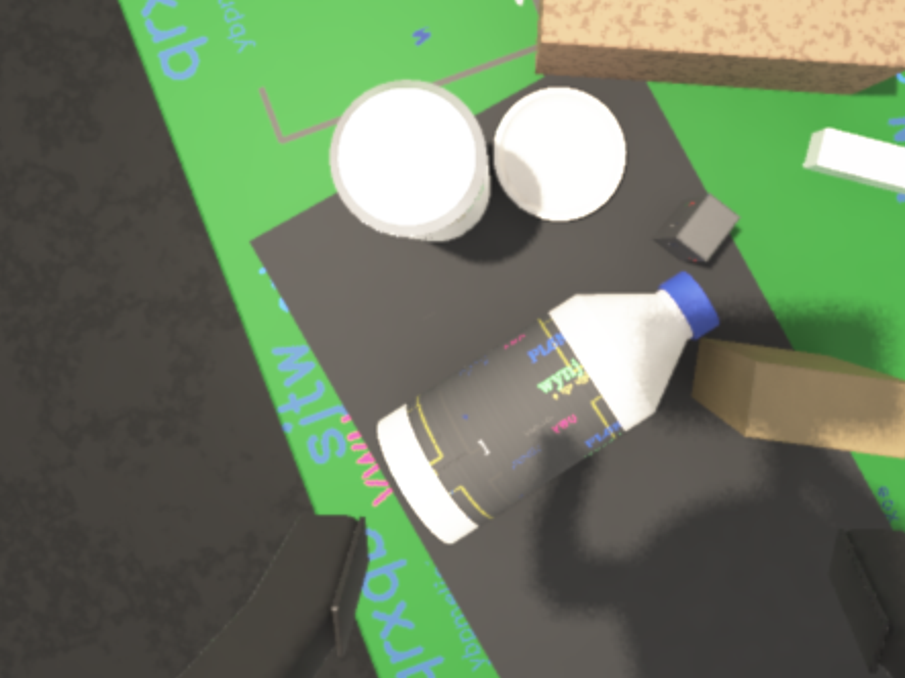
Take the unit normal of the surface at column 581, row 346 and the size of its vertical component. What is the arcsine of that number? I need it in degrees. About 61 degrees.
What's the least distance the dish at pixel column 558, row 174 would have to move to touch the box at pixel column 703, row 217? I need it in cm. About 3.1 centimeters.
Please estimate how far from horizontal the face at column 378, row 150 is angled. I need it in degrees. About 0 degrees.
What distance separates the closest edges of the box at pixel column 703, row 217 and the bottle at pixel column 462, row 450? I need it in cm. About 0.7 centimeters.
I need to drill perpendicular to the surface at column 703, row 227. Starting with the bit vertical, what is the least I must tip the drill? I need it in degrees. About 1 degree.
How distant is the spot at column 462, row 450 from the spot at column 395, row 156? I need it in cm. About 13.7 centimeters.
